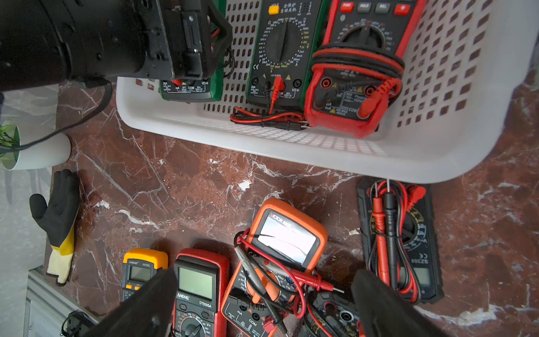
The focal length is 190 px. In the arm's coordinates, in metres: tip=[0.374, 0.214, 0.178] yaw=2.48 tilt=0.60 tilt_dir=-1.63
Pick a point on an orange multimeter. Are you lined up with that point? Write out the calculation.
Orange multimeter: pixel (287, 234)
Spot straight below the gripper: (304, 222)
Error right in the picture ≈ -0.020 m
Error up in the picture ≈ -0.014 m
Picture right, in the arm's axes = (cos(yaw), sin(yaw)) = (cos(2.48), sin(2.48)) = (-0.789, 0.614)
Picture up, in the arm's axes = (-sin(yaw), cos(yaw)) = (-0.614, -0.789)
Move = error right × picture right + error up × picture up = -0.020 × (-0.789, 0.614) + (-0.014) × (-0.614, -0.789) = (0.024, -0.001) m
Goal = tip + move = (0.374, 0.214) + (0.024, -0.001) = (0.398, 0.213) m
Length of the move = √(0.024² + (-0.001)²) = 0.024 m
Lined up (within 0.02 m)? 0.024 ≥ 0.02, so no
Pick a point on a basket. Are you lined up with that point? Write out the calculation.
Basket: pixel (470, 47)
Spot straight below the gripper: (304, 222)
Error right in the picture ≈ 0.120 m
Error up in the picture ≈ 0.131 m
Picture right, in the arm's axes = (cos(yaw), sin(yaw)) = (cos(2.48), sin(2.48)) = (-0.789, 0.614)
Picture up, in the arm's axes = (-sin(yaw), cos(yaw)) = (-0.614, -0.789)
Move = error right × picture right + error up × picture up = 0.120 × (-0.789, 0.614) + 0.131 × (-0.614, -0.789) = (-0.175, -0.030) m
Goal = tip + move = (0.374, 0.214) + (-0.175, -0.030) = (0.199, 0.184) m
Length of the move = √((-0.175)² + (-0.030)²) = 0.178 m
Lined up (within 0.02 m)? 0.178 ≥ 0.02, so no
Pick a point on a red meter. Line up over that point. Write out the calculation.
Red meter: pixel (201, 267)
Spot straight below the gripper: (304, 222)
Error right in the picture ≈ -0.151 m
Error up in the picture ≈ -0.077 m
Picture right, in the arm's axes = (cos(yaw), sin(yaw)) = (cos(2.48), sin(2.48)) = (-0.789, 0.614)
Picture up, in the arm's axes = (-sin(yaw), cos(yaw)) = (-0.614, -0.789)
Move = error right × picture right + error up × picture up = -0.151 × (-0.789, 0.614) + (-0.077) × (-0.614, -0.789) = (0.166, -0.032) m
Goal = tip + move = (0.374, 0.214) + (0.166, -0.032) = (0.540, 0.182) m
Length of the move = √(0.166² + (-0.032)²) = 0.169 m
Lined up before moving (within 0.02 m)? 0.169 ≥ 0.02, so no
